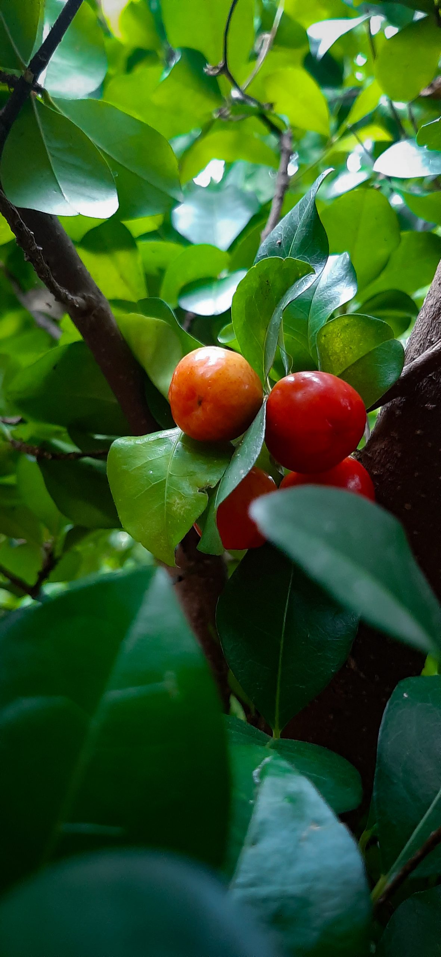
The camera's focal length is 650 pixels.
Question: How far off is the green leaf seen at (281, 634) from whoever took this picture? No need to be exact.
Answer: 141 mm

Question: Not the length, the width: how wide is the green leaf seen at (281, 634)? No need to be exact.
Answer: 29 mm

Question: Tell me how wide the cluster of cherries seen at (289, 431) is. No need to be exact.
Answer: 47 mm

